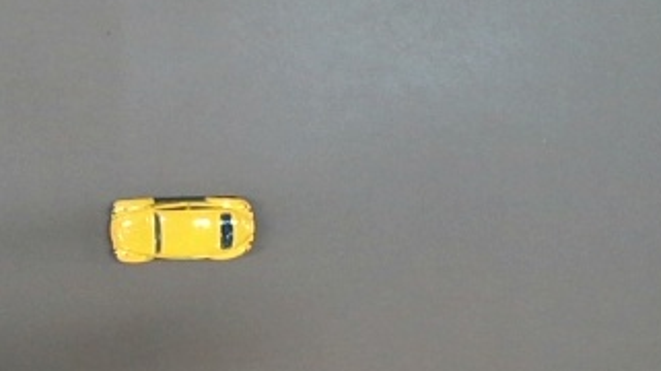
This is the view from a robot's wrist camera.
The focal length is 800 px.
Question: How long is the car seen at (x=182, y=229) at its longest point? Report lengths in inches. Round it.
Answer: 4 in.

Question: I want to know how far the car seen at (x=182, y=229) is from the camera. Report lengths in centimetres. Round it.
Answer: 56 cm.

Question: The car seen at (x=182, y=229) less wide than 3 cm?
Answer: No.

